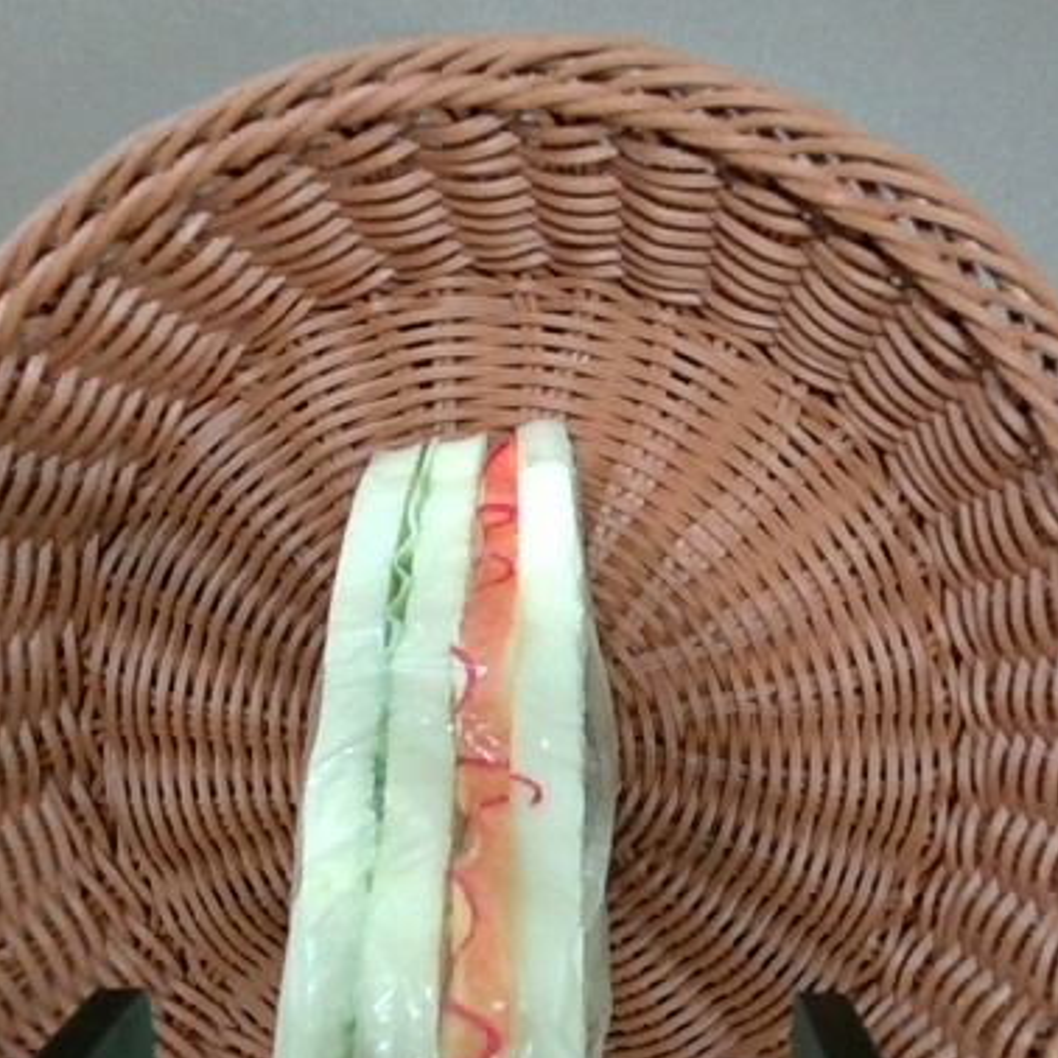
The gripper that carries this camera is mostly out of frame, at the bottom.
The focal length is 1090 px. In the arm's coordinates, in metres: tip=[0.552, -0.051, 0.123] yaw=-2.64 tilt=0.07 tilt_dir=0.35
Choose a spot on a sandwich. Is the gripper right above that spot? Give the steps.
Sandwich: pixel (443, 869)
Going straight down, the gripper lands at: (487, 988)
Gap right in the picture: about -0.009 m
Gap up in the picture: about 0.015 m
Picture right, in the arm's axes = (cos(yaw), sin(yaw)) = (cos(-2.64), sin(-2.64)) = (-0.877, -0.481)
Picture up, in the arm's axes = (-sin(yaw), cos(yaw)) = (0.481, -0.877)
Move = gap right * picture right + gap up * picture up = -0.009 * (-0.877, -0.481) + 0.015 * (0.481, -0.877) = (0.015, -0.009) m
New position = tip + move = (0.552, -0.051) + (0.015, -0.009) = (0.567, -0.060) m
Distance to move = sqrt(0.015^2 + (-0.009)^2) = 0.017 m
Lined up (within 0.02 m)? 0.017 < 0.02, so yes
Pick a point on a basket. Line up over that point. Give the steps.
Basket: pixel (891, 591)
Going straight down, the gripper lands at: (487, 988)
Gap right in the picture: about 0.085 m
Gap up in the picture: about 0.053 m
Picture right, in the arm's axes = (cos(yaw), sin(yaw)) = (cos(-2.64), sin(-2.64)) = (-0.877, -0.481)
Picture up, in the arm's axes = (-sin(yaw), cos(yaw)) = (0.481, -0.877)
Move = gap right * picture right + gap up * picture up = 0.085 * (-0.877, -0.481) + 0.053 * (0.481, -0.877) = (-0.049, -0.087) m
New position = tip + move = (0.552, -0.051) + (-0.049, -0.087) = (0.503, -0.138) m
Distance to move = sqrt((-0.049)^2 + (-0.087)^2) = 0.100 m
Lined up to begin with (within 0.02 m)? 0.100 >= 0.02, so no
